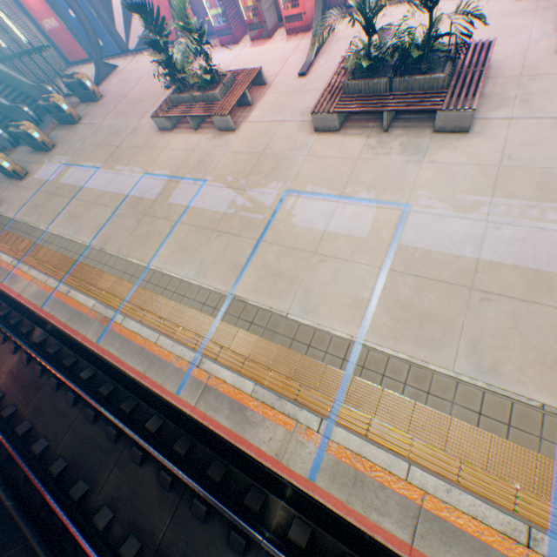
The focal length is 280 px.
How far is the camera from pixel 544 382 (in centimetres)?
399

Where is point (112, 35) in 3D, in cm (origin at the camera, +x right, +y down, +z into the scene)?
(-1016, -1490, 1706)

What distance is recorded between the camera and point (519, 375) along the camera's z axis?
4113 millimetres

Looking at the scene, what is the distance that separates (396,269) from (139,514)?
7.53 m

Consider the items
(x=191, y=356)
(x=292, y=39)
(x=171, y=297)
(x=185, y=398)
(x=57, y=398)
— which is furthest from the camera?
(x=292, y=39)

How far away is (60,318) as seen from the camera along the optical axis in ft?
26.2

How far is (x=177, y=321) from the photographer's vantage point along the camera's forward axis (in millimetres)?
6602

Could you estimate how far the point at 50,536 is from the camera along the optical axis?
6594 mm

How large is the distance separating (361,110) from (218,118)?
4.91 meters

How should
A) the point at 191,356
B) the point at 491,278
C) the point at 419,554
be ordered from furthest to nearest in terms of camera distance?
the point at 191,356 > the point at 491,278 > the point at 419,554

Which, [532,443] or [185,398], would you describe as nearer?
[532,443]

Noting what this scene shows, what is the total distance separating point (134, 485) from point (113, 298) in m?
4.56

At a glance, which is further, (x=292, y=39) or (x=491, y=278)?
(x=292, y=39)

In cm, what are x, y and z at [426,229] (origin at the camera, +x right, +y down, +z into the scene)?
(303, -100, 568)

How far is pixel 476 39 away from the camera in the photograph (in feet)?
26.2

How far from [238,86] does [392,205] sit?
296 inches

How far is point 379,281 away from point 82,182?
492 inches

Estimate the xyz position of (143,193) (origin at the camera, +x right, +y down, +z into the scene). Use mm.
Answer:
(-4704, -2949, 9680)

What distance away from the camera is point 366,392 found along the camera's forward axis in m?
4.65

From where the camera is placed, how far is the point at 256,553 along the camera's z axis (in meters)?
5.10

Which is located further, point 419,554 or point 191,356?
point 191,356

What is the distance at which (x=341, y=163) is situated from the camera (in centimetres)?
734

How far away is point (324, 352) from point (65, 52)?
28.0m
